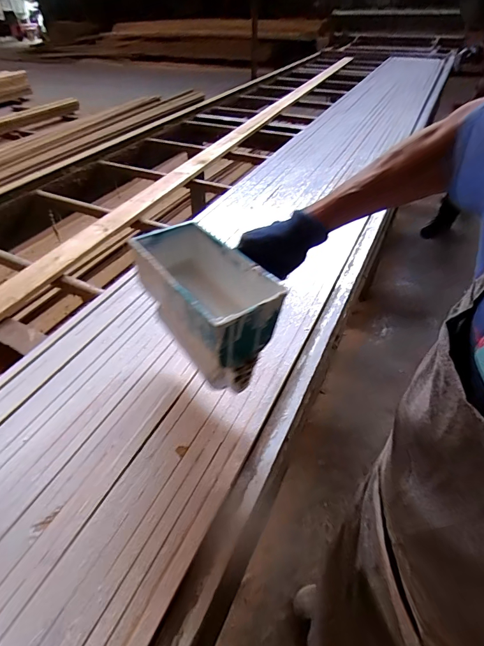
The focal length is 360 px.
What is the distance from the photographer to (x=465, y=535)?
0.28 metres

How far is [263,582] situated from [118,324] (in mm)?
899

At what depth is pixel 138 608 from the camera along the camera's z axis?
353 millimetres

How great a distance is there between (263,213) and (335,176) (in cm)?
32.0

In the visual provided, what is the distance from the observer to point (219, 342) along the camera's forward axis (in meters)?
0.37

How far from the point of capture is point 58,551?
379 millimetres

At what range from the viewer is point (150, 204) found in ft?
3.38

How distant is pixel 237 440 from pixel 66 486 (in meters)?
0.21

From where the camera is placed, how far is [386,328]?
1879 millimetres

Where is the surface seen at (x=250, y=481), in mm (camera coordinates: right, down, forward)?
(8, 187, 448)

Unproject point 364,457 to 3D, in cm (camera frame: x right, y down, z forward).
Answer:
(44.1, 48.8, 141.2)

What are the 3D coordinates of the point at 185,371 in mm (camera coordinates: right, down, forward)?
(-87, 72, 550)

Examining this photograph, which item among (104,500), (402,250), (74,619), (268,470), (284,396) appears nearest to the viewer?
(74,619)

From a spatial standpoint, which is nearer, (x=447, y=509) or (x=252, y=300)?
(x=447, y=509)

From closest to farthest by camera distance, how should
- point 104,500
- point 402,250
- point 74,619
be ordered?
point 74,619 → point 104,500 → point 402,250

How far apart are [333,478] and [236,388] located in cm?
105.9

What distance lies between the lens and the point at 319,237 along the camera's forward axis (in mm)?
461

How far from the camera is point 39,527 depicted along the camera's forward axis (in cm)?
39.6

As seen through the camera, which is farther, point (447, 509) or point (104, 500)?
point (104, 500)

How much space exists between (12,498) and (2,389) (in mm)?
173

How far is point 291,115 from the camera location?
183.9cm

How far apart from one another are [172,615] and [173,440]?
17.1 cm

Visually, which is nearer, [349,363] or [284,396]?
[284,396]
